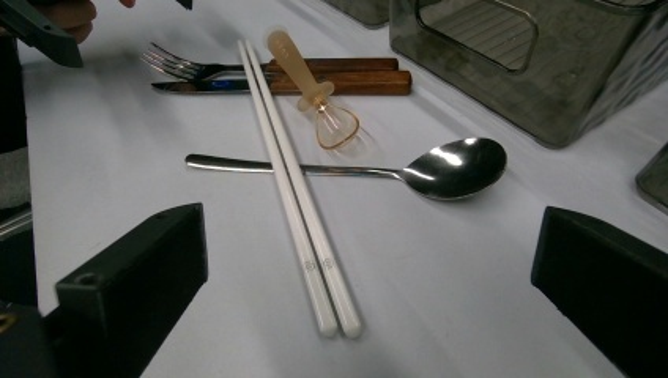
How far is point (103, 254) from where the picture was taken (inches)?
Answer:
2.6 in
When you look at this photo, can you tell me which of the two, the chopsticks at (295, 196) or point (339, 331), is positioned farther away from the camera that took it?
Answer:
the chopsticks at (295, 196)
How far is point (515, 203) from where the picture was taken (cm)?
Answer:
16.9 cm
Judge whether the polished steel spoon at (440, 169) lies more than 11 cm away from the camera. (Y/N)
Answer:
Y
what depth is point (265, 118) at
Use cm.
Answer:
22.9 cm
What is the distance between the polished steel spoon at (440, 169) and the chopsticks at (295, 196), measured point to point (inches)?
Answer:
3.1 in
